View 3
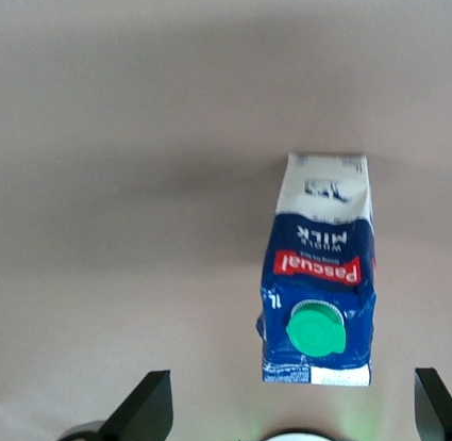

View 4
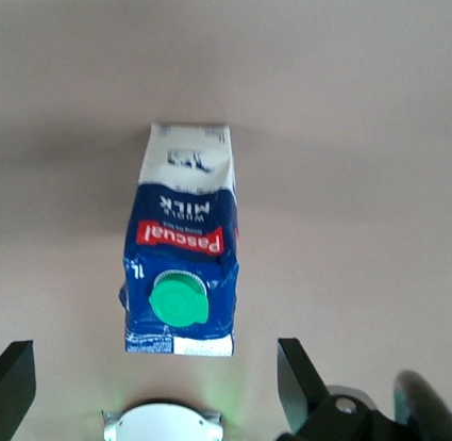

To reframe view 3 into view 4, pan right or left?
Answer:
right
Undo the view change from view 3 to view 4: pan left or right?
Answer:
left
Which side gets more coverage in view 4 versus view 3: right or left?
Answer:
right
